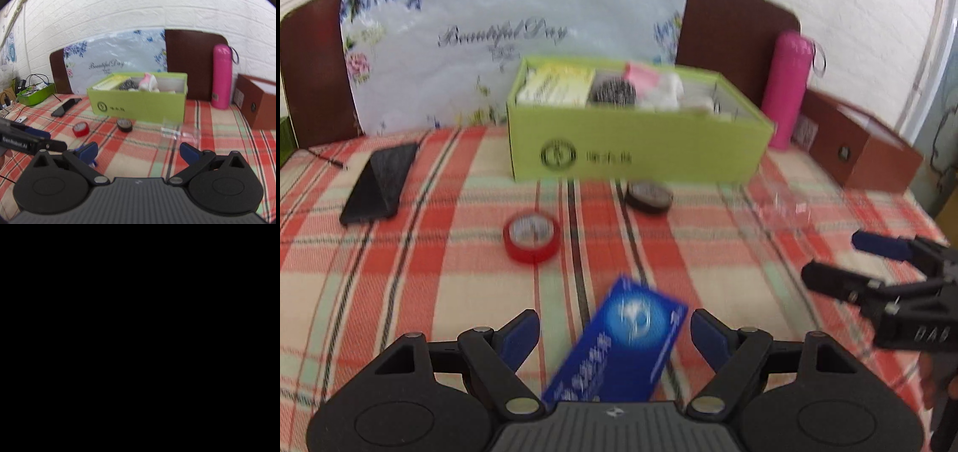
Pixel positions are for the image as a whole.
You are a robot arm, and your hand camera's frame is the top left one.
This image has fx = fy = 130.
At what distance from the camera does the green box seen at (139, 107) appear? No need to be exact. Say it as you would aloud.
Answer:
Thirty-two centimetres
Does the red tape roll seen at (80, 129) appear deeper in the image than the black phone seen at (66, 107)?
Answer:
No
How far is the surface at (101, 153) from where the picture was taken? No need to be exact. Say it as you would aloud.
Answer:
Twenty-six centimetres
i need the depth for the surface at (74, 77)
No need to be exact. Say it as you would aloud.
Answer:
Fifty-six centimetres
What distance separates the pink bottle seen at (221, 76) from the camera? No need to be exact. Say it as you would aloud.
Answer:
Thirty-one centimetres
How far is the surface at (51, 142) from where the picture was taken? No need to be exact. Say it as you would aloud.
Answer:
Fifteen centimetres
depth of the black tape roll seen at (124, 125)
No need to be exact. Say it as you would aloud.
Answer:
Thirty-one centimetres
